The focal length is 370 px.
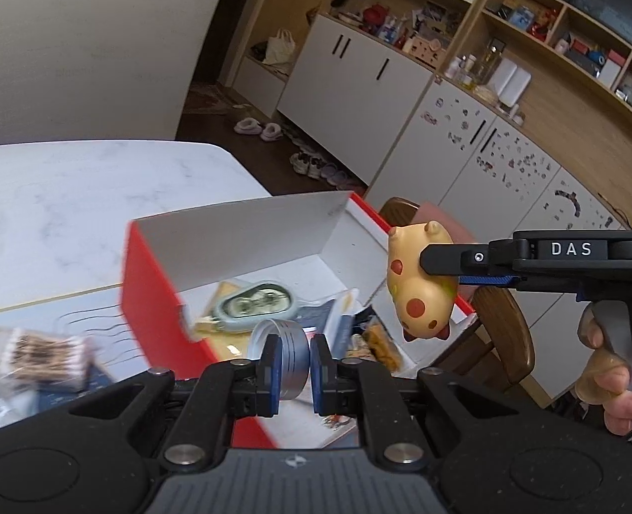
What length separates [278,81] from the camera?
2.58 m

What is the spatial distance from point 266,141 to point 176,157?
213.4 cm

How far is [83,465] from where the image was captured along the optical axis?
48 mm

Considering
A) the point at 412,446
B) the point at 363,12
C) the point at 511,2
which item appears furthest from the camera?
the point at 363,12

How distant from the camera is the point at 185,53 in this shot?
3.691 feet

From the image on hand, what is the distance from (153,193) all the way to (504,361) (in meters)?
0.63

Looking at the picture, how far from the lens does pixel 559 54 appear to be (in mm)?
1363

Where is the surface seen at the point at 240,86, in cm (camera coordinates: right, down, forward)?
(-62.2, -143.3, 287.4)

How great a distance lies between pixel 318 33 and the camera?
7.304ft

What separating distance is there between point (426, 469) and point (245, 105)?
296.6 cm

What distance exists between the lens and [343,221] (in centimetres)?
47.6

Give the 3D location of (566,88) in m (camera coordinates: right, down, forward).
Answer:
(1.385, -0.910, 1.553)

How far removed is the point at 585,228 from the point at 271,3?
2750mm

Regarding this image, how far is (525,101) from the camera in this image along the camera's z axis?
1.74 meters

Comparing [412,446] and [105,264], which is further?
[105,264]

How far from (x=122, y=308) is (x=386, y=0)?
106.31 inches

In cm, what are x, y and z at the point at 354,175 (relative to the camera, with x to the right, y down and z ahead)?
(24.7, -51.9, 235.3)

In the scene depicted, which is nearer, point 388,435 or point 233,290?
point 388,435

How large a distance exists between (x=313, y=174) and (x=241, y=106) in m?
0.87

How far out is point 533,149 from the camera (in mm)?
1530

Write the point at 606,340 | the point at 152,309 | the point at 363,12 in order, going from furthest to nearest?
the point at 363,12 → the point at 152,309 → the point at 606,340

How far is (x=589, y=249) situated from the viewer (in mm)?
135

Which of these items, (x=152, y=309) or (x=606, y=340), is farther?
(x=152, y=309)
